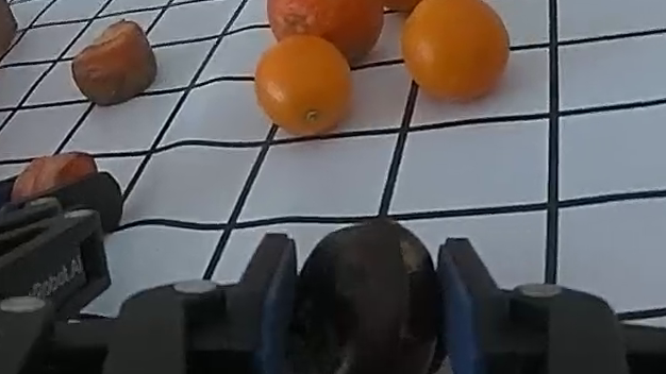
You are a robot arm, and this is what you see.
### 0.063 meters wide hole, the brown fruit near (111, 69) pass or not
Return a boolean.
true

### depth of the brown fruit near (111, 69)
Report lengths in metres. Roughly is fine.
0.31 meters

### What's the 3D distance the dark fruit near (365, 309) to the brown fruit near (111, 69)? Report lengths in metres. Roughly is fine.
0.21 meters

